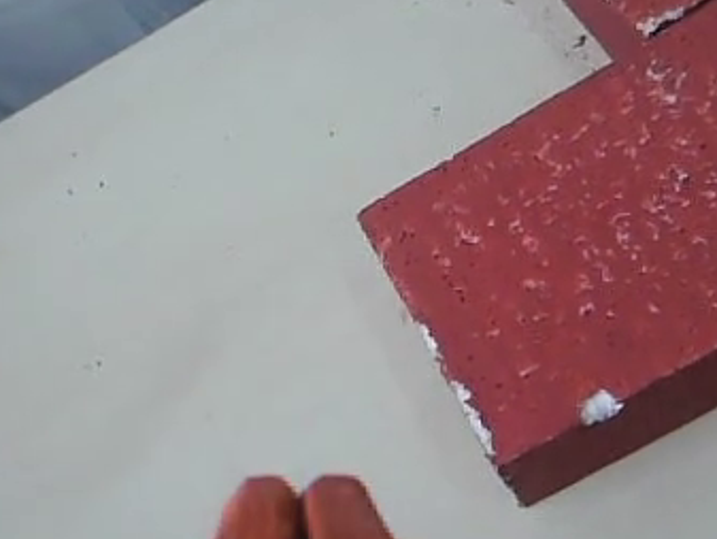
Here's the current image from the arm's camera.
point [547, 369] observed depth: 35.9 centimeters.
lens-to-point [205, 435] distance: 44.7 centimeters.
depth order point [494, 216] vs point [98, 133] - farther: Point [98, 133].
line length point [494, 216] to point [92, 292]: 21.4 centimeters.
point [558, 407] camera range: 35.2 centimeters.
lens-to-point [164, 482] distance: 44.2 centimeters.
